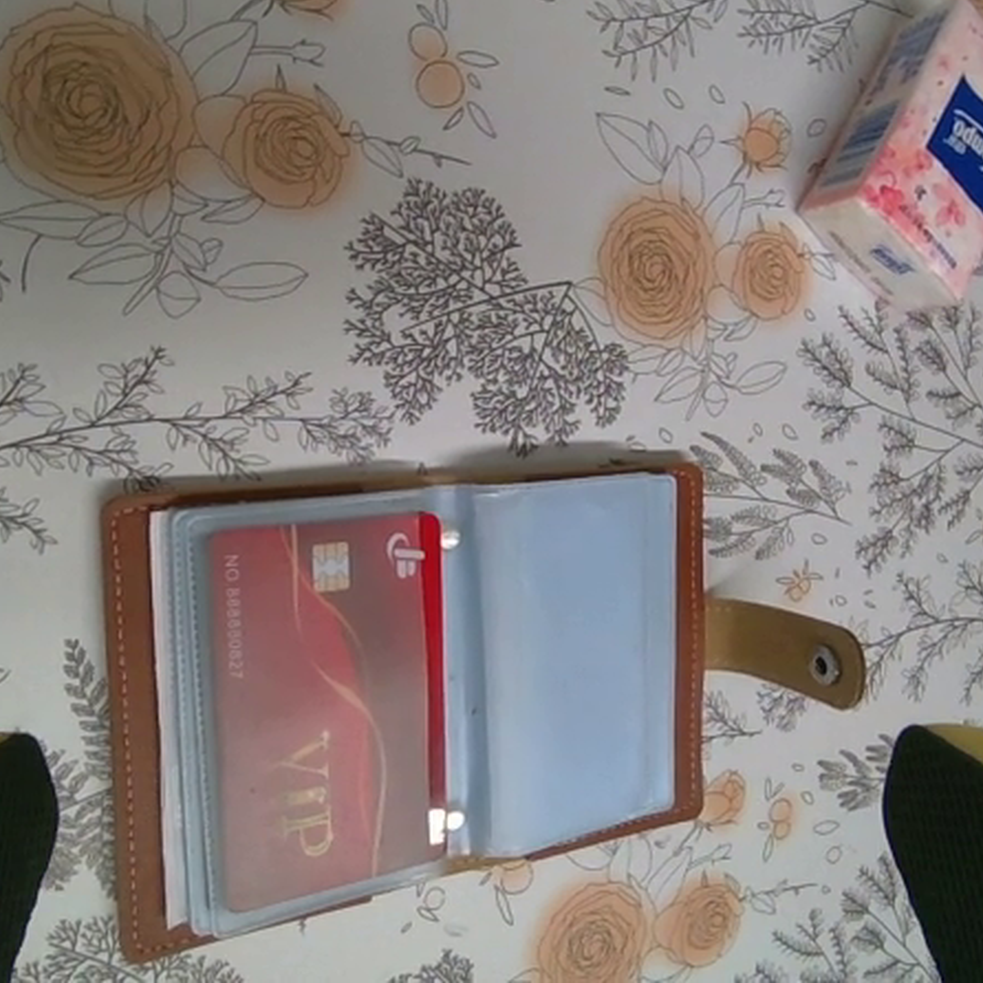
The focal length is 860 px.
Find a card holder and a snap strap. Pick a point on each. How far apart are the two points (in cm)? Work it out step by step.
Card holder: at (397, 697), depth ≈ 20.1 cm
Snap strap: at (783, 651), depth ≈ 23.2 cm
Offset across the image ≈ 10.3 cm
Depth offset = 23.2 - 20.1 = 3.1 cm
Total distance = √(offset across the image² + depth offset²) = √(10.3² + 3.1²) = 10.8 cm
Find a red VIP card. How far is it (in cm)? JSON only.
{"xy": [325, 708], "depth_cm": 19.4}
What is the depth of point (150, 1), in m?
0.18
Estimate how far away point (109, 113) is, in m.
0.18
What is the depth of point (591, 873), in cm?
24.4
